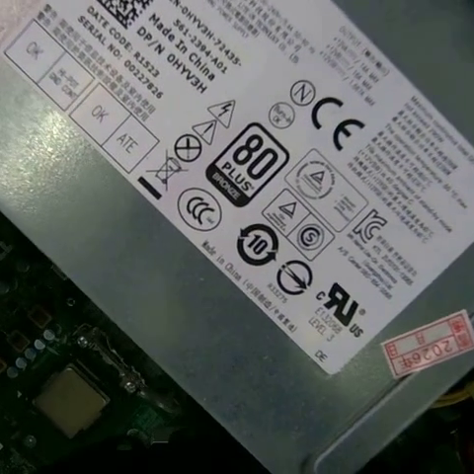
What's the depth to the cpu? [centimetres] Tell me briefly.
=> 21.0 centimeters, roughly.
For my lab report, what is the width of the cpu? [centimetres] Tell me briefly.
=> Best guess: 3.3 centimeters.
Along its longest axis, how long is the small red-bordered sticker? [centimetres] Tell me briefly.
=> close to 1.5 centimeters
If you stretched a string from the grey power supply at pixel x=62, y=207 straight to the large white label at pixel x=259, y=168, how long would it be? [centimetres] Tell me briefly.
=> 3.3 centimeters
